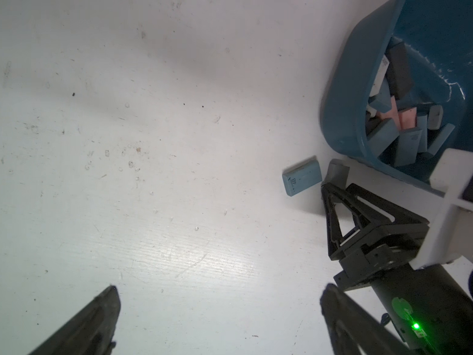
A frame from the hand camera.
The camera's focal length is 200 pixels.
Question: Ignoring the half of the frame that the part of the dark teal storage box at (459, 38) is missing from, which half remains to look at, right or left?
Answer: Right.

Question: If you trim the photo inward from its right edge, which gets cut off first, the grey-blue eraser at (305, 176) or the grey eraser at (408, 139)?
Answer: The grey eraser.

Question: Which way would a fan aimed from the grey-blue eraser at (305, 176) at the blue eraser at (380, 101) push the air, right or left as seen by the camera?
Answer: Right.

